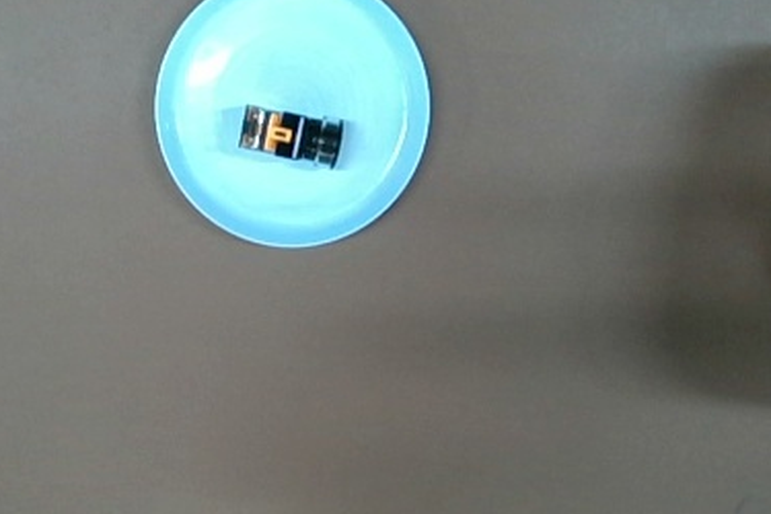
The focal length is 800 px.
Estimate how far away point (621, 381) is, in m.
0.59
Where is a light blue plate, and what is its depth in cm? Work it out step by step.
Location: (305, 42)
Edge pixels: (155, 106), (428, 106)
Span in pixels = 428 - 155 = 273 px
Physical span ≈ 18.6 cm
Depth = focal length * physical span / span in pixels = 800 * 18.6 / 273 = 54.5 cm
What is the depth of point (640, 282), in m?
0.58
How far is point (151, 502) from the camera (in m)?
0.62
